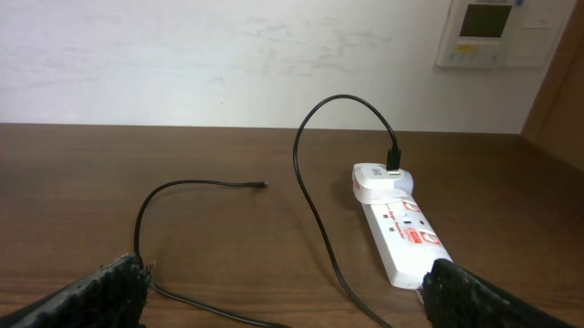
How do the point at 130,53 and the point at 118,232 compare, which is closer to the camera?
The point at 118,232
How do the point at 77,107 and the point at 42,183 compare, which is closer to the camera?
The point at 42,183
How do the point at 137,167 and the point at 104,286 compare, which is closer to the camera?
The point at 104,286
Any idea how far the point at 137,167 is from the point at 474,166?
0.579 meters
